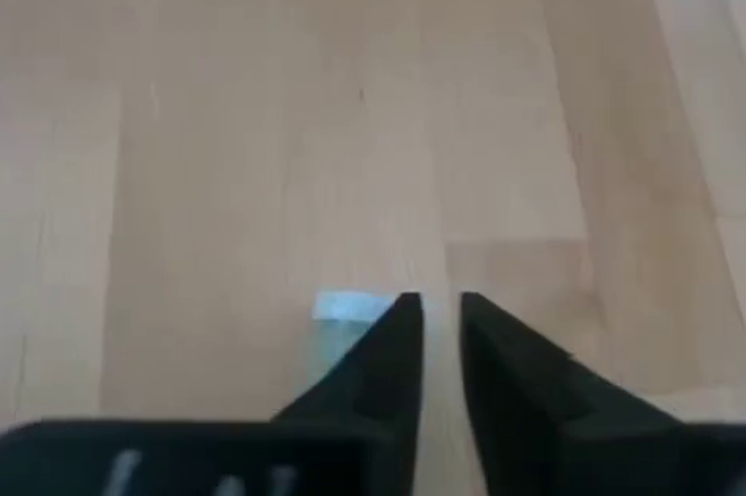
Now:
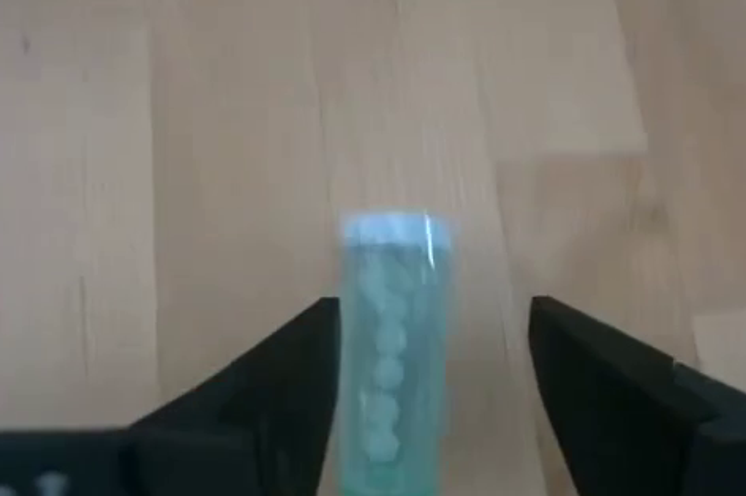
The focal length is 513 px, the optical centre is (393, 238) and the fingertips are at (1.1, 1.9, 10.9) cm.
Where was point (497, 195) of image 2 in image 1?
[448, 276]
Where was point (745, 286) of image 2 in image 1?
[671, 370]
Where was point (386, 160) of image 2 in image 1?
[344, 240]
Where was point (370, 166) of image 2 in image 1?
[329, 246]
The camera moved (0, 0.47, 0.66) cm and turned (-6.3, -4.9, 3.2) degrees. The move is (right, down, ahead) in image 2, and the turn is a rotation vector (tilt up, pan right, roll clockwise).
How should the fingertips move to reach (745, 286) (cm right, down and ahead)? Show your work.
Match in image 1: (671, 370)
Lens distortion: small, but the shift is too small to rely on once the turn is undone
Depth ≈ 14.0 cm
Right of the camera = (x - centre x) * depth / focal length = (745 - 393) * 14.0 / 513 = 9.6 cm
Down from the camera = (y - centre y) * depth / focal length = (286 - 238) * 14.0 / 513 = 1.3 cm
From the fingertips = (right, down, depth) - fingertips = (9.6, 1.3, 14.0) - (1.1, 1.9, 10.9) = (8.5, -0.6, 3.1) cm
Between the fingers? no
